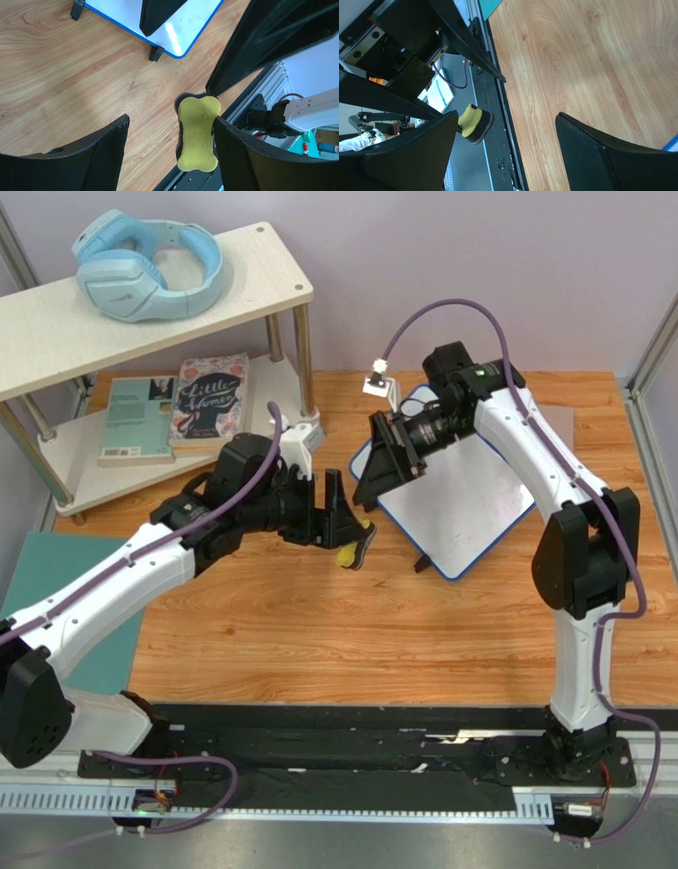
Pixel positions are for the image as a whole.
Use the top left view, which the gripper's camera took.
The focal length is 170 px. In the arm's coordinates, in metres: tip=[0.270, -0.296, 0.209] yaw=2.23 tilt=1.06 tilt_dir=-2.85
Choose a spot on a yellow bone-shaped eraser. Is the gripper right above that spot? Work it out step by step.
Yellow bone-shaped eraser: at (198, 137)
Spot straight below the gripper: (170, 118)
Gap right in the picture ~ 0.019 m
Gap up in the picture ~ -0.016 m
Picture right, in the arm's axes = (cos(yaw), sin(yaw)) = (cos(2.23), sin(2.23)) = (-0.612, 0.790)
Picture up, in the arm's axes = (-sin(yaw), cos(yaw)) = (-0.790, -0.612)
Move = gap right * picture right + gap up * picture up = 0.019 * (-0.612, 0.790) + (-0.016) * (-0.790, -0.612) = (0.001, 0.025) m
Goal = tip + move = (0.270, -0.296) + (0.001, 0.025) = (0.271, -0.271) m
Length of the move = sqrt(0.001**2 + 0.025**2) = 0.025 m
Lined up (within 0.02 m)? 0.025 >= 0.02, so no
